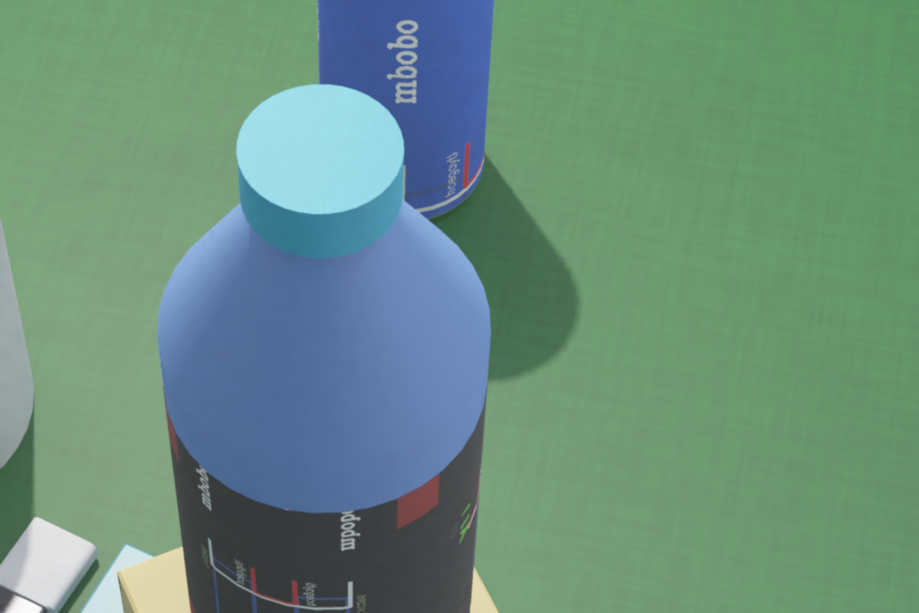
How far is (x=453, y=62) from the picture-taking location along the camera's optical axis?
71.4 cm

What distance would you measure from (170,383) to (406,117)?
0.899ft

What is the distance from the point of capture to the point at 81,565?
0.69 metres

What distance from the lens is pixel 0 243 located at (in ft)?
2.18

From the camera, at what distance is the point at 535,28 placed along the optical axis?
2.711ft

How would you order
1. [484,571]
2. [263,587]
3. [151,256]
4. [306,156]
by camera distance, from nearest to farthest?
[306,156]
[263,587]
[484,571]
[151,256]

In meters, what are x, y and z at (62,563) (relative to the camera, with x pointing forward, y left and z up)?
(0.690, 0.114, -0.074)

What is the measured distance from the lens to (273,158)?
43.0cm

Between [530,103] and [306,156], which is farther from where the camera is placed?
[530,103]

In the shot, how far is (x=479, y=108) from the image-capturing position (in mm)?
746

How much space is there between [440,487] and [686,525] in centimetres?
24.3

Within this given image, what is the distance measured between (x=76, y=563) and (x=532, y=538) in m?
0.13

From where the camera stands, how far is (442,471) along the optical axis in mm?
479

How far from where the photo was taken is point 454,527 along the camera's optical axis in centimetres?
50.5

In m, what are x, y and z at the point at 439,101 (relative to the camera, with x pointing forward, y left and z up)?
(0.726, 0.006, 0.062)

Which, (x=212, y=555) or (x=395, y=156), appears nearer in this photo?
(x=395, y=156)

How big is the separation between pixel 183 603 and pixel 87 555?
0.12 metres

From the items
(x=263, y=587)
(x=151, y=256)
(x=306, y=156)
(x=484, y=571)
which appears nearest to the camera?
(x=306, y=156)

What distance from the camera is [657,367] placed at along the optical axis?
74.6cm

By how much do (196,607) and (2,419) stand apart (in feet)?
0.60

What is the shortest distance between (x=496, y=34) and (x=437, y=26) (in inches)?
5.06

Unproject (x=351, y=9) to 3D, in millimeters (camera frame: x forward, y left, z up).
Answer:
(697, 31, 86)
